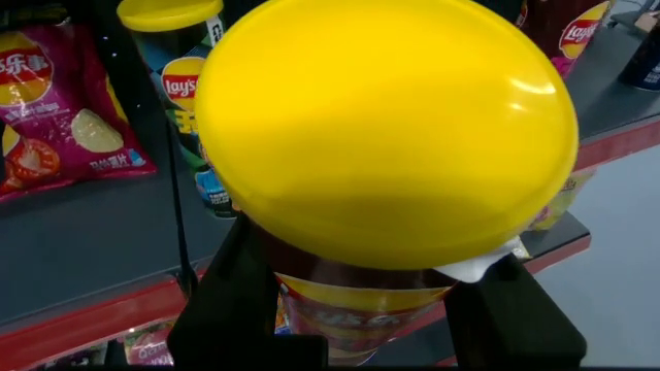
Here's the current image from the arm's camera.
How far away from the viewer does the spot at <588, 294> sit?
126.8 centimeters
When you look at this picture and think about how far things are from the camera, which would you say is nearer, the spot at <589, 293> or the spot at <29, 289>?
The spot at <29, 289>
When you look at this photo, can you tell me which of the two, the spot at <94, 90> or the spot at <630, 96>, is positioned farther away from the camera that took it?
The spot at <630, 96>
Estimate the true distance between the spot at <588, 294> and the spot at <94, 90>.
160.5 centimeters
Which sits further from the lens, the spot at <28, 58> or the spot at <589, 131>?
The spot at <589, 131>
